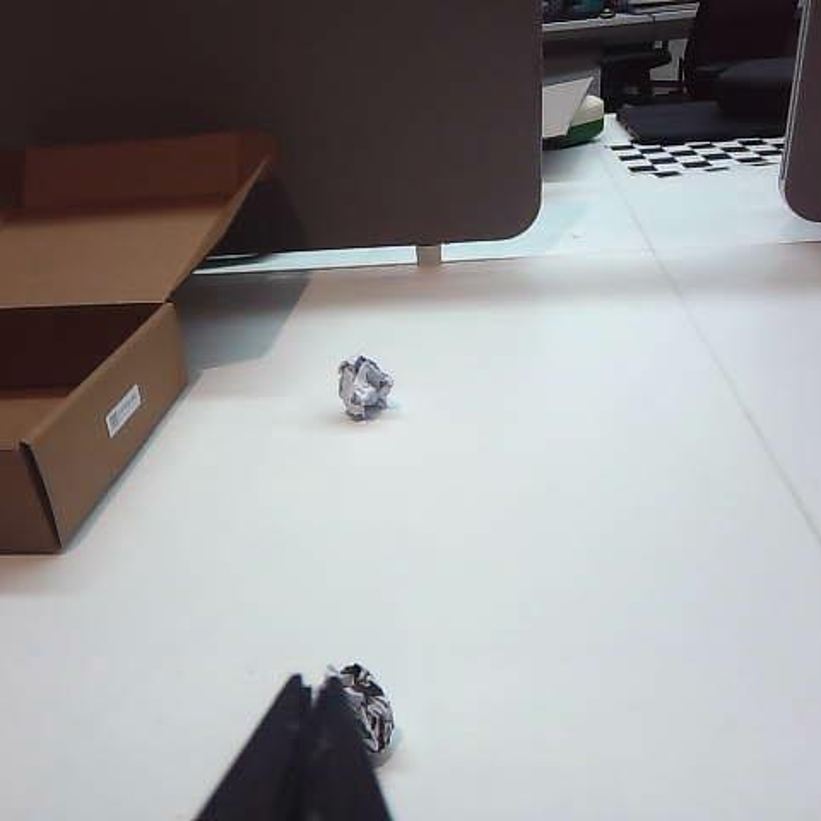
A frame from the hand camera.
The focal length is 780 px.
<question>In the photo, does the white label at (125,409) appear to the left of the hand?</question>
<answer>yes</answer>
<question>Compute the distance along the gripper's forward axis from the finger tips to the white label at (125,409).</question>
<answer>31.6 centimetres</answer>
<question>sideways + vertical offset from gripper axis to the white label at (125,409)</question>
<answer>15.0 centimetres left, 15.3 centimetres down</answer>
